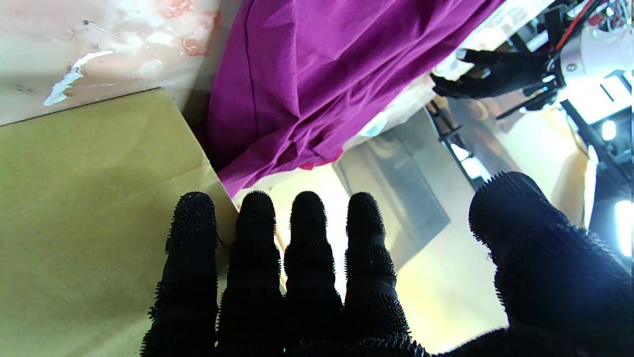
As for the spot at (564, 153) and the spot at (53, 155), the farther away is the spot at (564, 153).
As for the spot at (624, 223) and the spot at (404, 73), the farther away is the spot at (624, 223).
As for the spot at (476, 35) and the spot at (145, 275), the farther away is the spot at (476, 35).
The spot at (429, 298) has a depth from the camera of 81.6 centimeters.
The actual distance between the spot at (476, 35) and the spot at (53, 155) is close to 62.5 centimeters.
